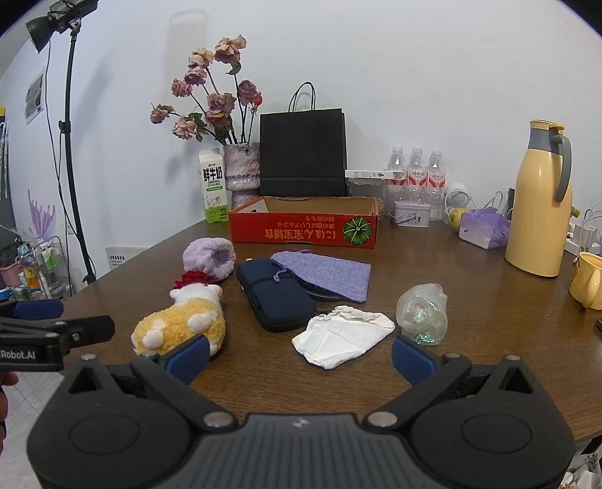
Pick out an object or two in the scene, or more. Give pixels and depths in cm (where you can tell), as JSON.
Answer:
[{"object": "clear plastic bag", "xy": [423, 314]}, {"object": "crumpled white pouch", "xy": [341, 335], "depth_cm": 29.3}]

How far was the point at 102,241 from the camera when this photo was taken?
4.075 feet

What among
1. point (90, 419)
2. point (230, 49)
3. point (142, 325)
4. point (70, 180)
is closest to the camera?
point (90, 419)

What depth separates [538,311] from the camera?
31.3 centimetres

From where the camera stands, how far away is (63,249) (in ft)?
4.49

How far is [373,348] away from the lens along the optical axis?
28.6cm

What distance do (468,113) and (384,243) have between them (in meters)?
0.56

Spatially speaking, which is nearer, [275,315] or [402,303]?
[402,303]

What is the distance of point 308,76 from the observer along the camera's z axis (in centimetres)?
74.2

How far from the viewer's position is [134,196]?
107.6 cm

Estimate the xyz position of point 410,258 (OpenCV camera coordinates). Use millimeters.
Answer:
(212, -25, 518)

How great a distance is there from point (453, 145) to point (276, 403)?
871mm

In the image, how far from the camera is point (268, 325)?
31.1 centimetres

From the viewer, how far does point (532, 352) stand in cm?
24.2

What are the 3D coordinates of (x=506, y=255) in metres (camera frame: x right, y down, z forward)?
(0.446, -0.035, 0.489)

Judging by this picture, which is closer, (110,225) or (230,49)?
(230,49)

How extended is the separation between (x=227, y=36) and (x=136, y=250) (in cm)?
102.5

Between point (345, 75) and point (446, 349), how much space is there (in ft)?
2.73
